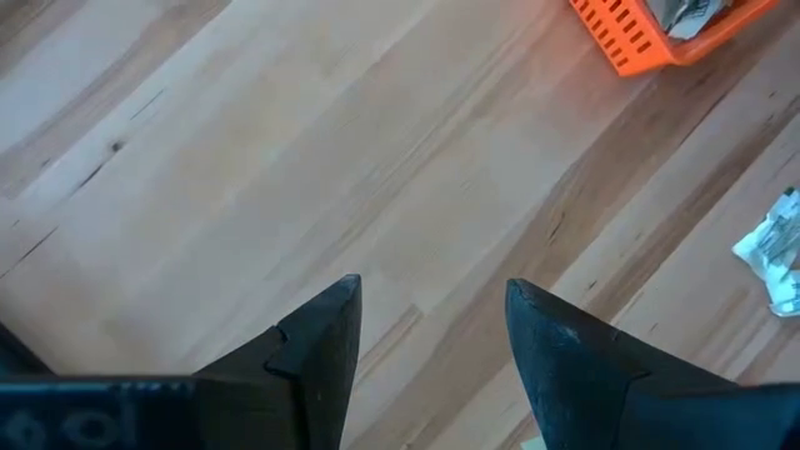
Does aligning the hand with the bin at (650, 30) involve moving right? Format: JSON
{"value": true}
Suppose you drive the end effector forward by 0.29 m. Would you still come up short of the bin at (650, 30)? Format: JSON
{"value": false}
